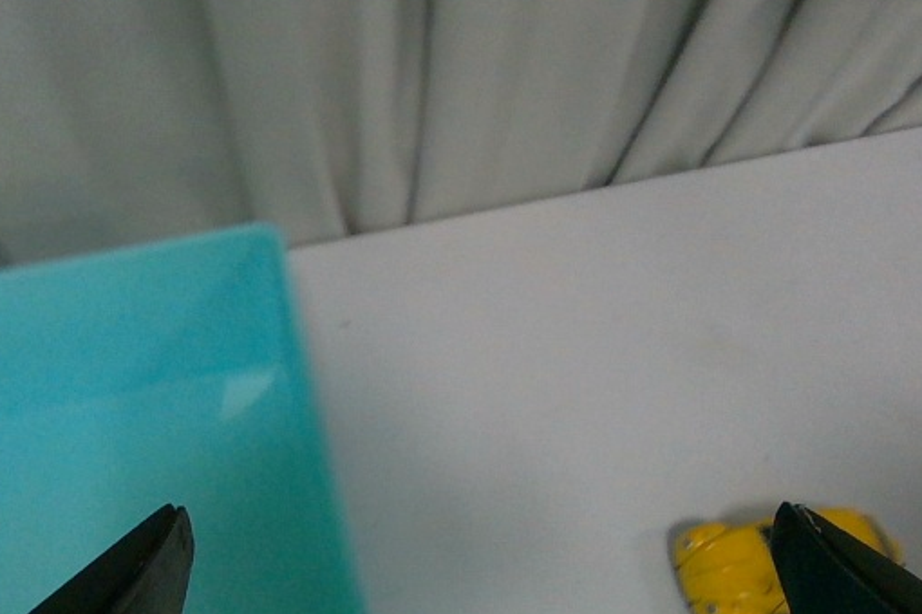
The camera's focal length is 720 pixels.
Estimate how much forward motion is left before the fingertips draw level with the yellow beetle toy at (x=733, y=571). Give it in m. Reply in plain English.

The axial distance from the jaws to the yellow beetle toy at (x=733, y=571) is 0.157 m.

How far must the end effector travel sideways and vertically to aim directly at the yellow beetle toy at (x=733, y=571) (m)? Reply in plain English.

To face the yellow beetle toy at (x=733, y=571) head-on, the hand should translate 0.140 m right and 0.178 m down.

